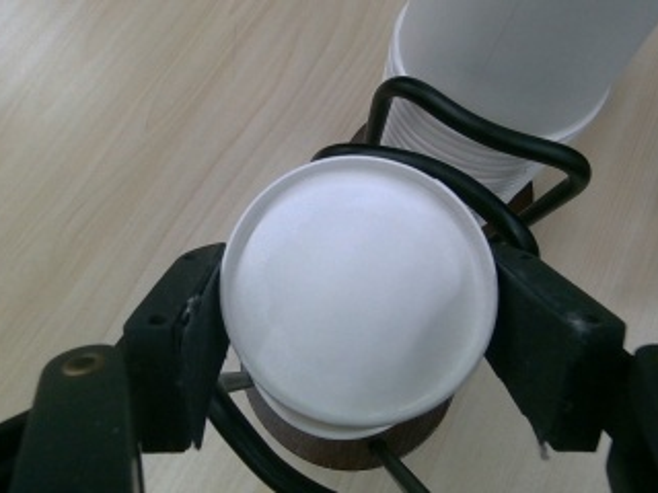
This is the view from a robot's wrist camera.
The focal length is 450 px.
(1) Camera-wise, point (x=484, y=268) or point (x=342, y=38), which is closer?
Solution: point (x=484, y=268)
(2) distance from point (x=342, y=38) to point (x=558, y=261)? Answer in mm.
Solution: approx. 189 mm
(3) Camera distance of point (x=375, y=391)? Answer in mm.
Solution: approx. 78 mm
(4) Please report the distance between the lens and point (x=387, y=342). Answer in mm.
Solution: approx. 80 mm
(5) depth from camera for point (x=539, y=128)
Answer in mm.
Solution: approx. 138 mm
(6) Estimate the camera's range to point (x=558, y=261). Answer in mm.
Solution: approx. 248 mm
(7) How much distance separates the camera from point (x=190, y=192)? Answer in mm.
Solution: approx. 254 mm
